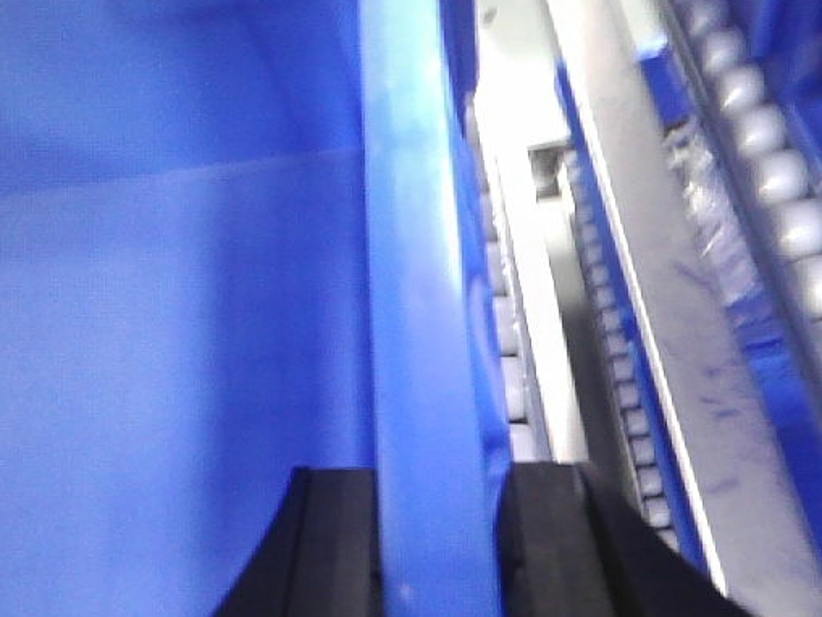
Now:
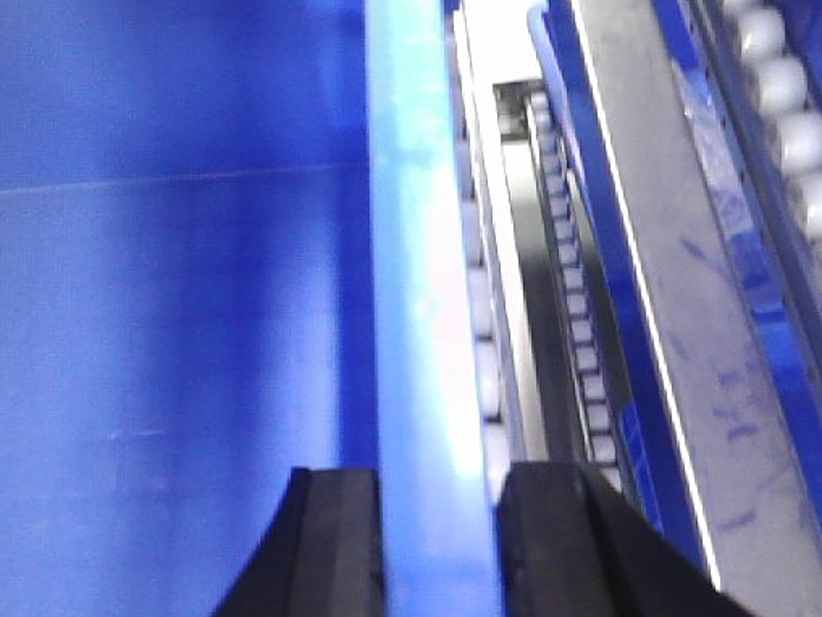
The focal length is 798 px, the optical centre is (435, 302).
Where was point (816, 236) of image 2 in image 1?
[796, 255]
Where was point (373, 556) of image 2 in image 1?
on the gripper
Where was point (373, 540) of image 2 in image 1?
on the gripper
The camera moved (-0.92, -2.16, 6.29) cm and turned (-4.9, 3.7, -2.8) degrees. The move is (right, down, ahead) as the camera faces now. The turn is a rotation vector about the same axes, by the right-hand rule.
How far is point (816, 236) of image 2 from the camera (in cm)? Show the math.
Match in image 1: (796, 255)
Lens distortion: small
With the camera's turn undone = (796, 255) rotated by (4.9, -3.7, 2.8) degrees = (742, 204)
Shift in x = 742 - 816 = -74 px
Pixels from centre = 742 - 435 = 307 px
Depth = (focal length * move right - pixels from centre * move ahead) / shift = (798 * (-0.92) - 307 * 6.29) / (-74) = (-734.16 - 1931.03) / (-74) = -2665.19 / (-74) = 36.0 cm
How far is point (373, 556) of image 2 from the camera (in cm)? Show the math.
Match in image 1: it moves with the camera, so can't triangulate
Depth by eye: about 9.4 cm
